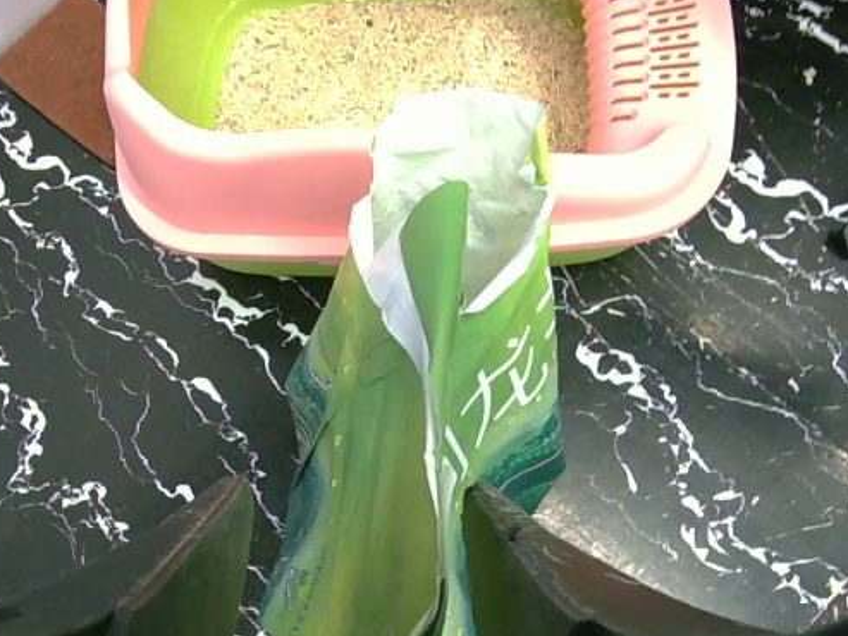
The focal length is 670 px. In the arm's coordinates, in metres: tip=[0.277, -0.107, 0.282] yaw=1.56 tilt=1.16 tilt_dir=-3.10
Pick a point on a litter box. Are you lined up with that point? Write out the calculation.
Litter box: pixel (258, 201)
Going straight down, the gripper lands at: (413, 570)
Offset right in the image: about -0.073 m
Offset up in the image: about 0.183 m
Image right, in the arm's axes = (cos(yaw), sin(yaw)) = (cos(1.56), sin(1.56)) = (0.011, 1.000)
Image up, in the arm's axes = (-sin(yaw), cos(yaw)) = (-1.000, 0.011)
Move = offset right * image right + offset up * image up = -0.073 * (0.011, 1.000) + 0.183 * (-1.000, 0.011) = (-0.184, -0.071) m
Target = tip + move = (0.277, -0.107) + (-0.184, -0.071) = (0.093, -0.178) m
Length of the move = sqrt((-0.184)^2 + (-0.071)^2) = 0.197 m
Lined up (within 0.02 m)? 0.197 >= 0.02, so no
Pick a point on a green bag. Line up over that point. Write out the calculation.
Green bag: pixel (468, 394)
Going straight down, the gripper lands at: (413, 570)
Offset right in the image: about 0.029 m
Offset up in the image: about 0.047 m
Image right, in the arm's axes = (cos(yaw), sin(yaw)) = (cos(1.56), sin(1.56)) = (0.011, 1.000)
Image up, in the arm's axes = (-sin(yaw), cos(yaw)) = (-1.000, 0.011)
Move = offset right * image right + offset up * image up = 0.029 * (0.011, 1.000) + 0.047 * (-1.000, 0.011) = (-0.047, 0.030) m
Target = tip + move = (0.277, -0.107) + (-0.047, 0.030) = (0.230, -0.077) m
Length of the move = sqrt((-0.047)^2 + 0.030^2) = 0.056 m
Already lined up (within 0.02 m)? 0.056 >= 0.02, so no
